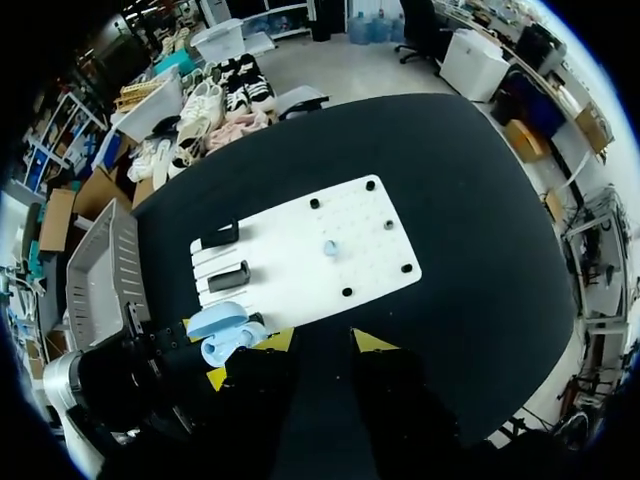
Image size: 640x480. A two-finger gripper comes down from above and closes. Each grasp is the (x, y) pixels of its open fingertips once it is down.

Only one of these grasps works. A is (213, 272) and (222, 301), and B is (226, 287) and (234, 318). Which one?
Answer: A

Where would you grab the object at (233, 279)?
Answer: [[231, 265], [240, 295]]

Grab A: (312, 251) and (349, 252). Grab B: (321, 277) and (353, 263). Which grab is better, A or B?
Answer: A

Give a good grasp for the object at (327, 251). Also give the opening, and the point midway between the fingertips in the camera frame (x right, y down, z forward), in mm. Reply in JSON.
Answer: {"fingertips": [[317, 251], [344, 252]], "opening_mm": 32, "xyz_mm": [8, 1, 256]}

